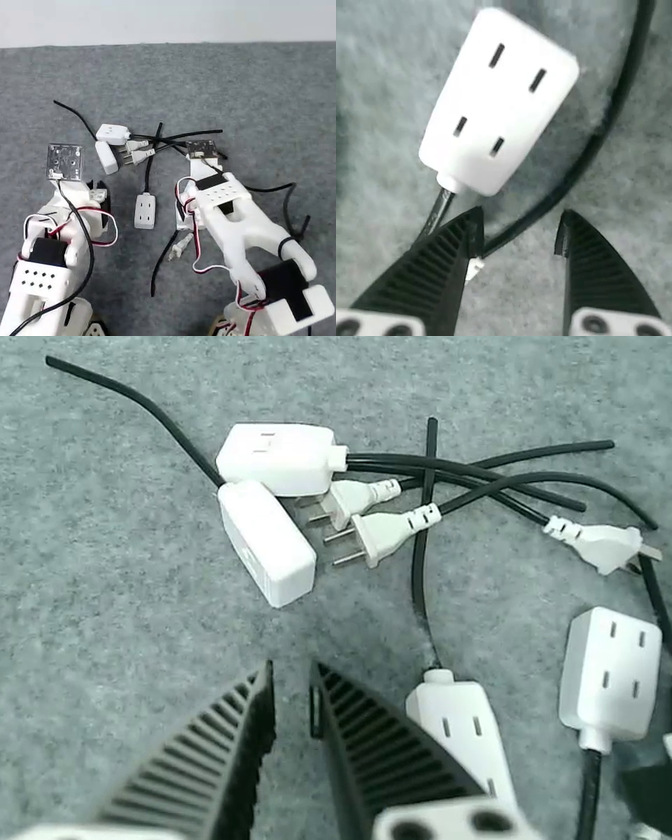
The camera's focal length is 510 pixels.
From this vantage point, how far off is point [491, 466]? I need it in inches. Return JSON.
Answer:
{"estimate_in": 10.3}
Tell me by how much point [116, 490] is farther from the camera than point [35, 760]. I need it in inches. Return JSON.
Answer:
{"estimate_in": 2.0}
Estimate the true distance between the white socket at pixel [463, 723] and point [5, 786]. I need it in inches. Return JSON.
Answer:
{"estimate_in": 6.4}
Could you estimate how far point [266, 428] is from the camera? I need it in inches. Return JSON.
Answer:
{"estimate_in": 8.9}
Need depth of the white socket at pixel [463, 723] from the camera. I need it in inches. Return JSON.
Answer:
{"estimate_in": 7.3}
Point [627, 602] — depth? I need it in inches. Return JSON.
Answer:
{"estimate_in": 9.4}
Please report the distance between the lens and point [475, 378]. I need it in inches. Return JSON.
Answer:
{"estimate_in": 11.5}
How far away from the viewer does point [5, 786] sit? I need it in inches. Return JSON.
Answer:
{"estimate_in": 6.9}
